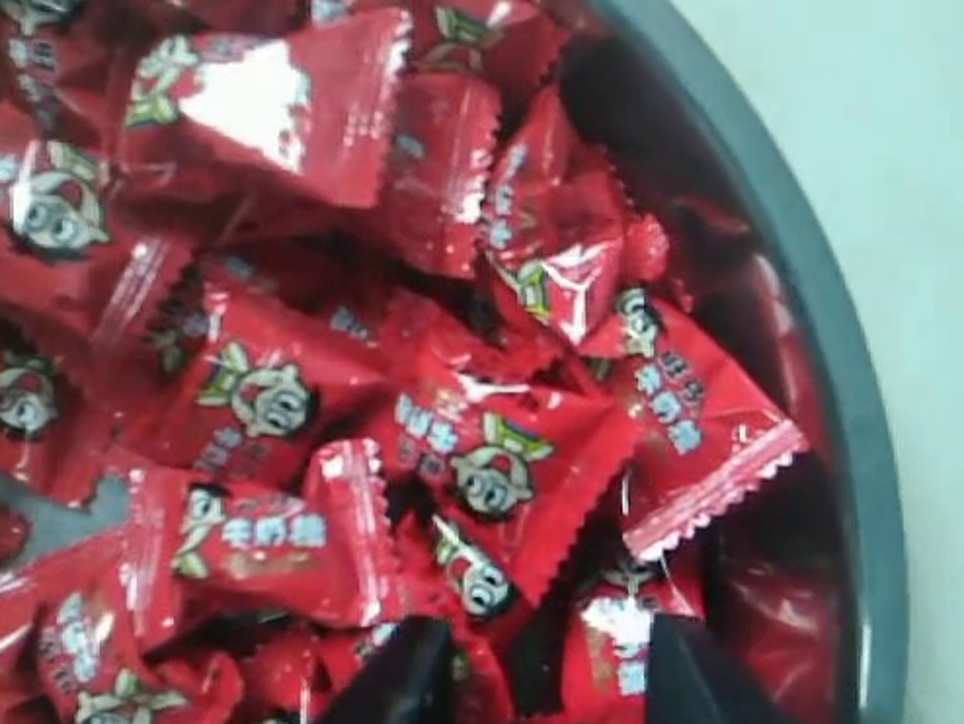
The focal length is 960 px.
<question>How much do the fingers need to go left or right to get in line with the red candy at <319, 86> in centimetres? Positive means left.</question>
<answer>+3.0</answer>
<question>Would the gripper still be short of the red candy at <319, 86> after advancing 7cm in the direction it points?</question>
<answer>no</answer>
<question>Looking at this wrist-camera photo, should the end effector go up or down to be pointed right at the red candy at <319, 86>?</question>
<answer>up</answer>
